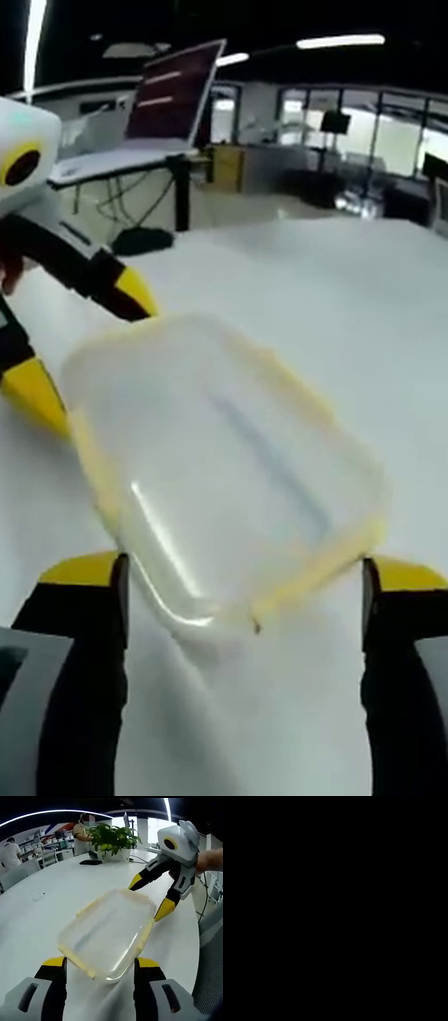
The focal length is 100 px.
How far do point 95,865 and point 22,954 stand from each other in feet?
2.09

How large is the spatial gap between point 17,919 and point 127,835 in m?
0.79

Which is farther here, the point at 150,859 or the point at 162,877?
the point at 150,859

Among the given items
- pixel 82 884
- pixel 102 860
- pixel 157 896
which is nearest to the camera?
pixel 157 896

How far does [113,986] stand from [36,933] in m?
0.23

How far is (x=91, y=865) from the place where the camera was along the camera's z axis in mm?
636

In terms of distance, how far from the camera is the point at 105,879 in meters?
0.43

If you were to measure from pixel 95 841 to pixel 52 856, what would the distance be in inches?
103.64

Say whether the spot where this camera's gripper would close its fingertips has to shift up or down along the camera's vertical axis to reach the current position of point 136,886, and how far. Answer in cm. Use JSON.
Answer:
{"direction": "up", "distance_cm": 10.6}

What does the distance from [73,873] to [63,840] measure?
4553 millimetres

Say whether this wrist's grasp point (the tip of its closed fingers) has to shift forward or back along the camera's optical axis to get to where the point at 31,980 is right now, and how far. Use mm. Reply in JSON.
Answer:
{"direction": "back", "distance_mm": 82}

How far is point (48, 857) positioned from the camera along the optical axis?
2.23 m

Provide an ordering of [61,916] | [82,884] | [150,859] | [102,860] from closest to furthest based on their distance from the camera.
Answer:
[61,916]
[82,884]
[102,860]
[150,859]

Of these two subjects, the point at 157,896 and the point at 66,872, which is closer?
the point at 157,896

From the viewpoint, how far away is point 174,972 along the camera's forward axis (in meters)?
0.14

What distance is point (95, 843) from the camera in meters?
0.63

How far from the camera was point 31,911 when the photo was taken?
0.27m

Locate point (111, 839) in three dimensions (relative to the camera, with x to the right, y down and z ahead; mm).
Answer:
(15, -493, 567)

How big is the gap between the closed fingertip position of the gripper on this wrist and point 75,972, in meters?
0.08

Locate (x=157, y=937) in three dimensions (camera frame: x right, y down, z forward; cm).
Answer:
(10.9, 6.5, 20.5)

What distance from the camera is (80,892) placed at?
1.137ft

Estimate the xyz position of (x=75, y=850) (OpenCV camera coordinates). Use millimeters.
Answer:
(-553, -980, 1323)

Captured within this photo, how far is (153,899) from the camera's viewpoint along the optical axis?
1.050 feet

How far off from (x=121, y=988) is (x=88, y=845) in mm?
1609

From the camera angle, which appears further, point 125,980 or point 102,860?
point 102,860

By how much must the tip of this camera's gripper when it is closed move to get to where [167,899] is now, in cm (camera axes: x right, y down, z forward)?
(11.3, -7.3, 2.8)

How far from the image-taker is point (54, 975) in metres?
0.06
